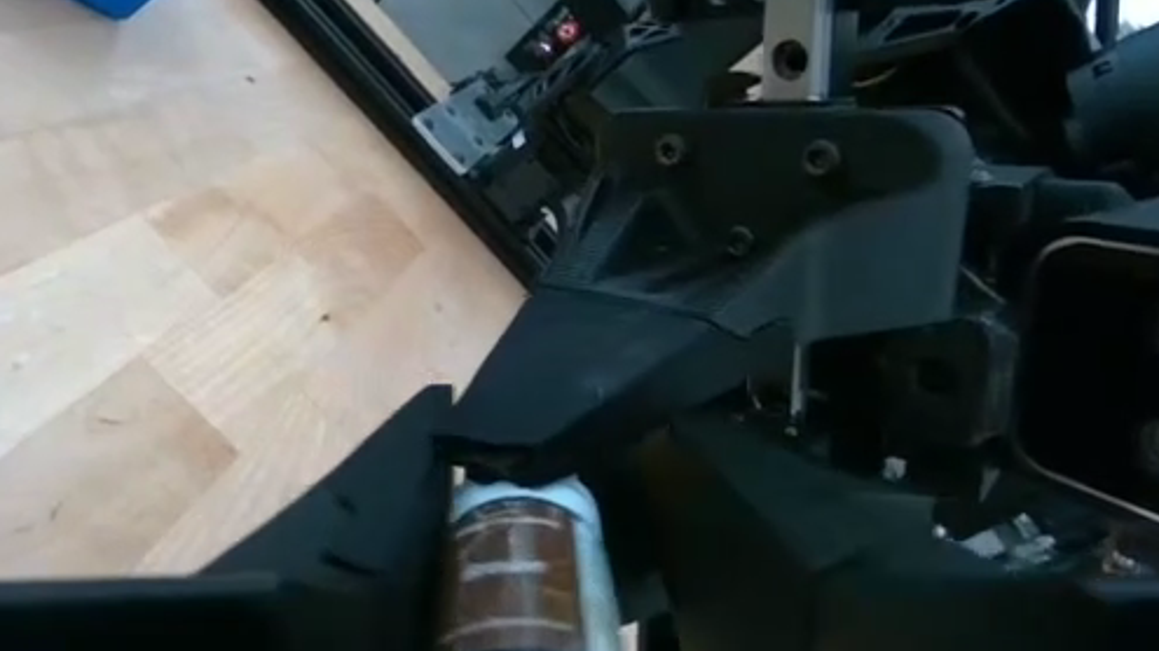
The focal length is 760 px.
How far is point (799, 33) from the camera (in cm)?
12.6
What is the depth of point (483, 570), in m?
0.072
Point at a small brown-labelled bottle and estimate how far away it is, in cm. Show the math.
Pixel: (520, 565)
Endpoints: (441, 584), (612, 584)
Size in the image = 612 - 441 = 171 px
Actual size ≈ 1.7 cm
Distance from the camera = focal length · actual size / size in the image = 760 · 1.7 / 171 = 7.6 cm
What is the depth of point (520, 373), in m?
0.094
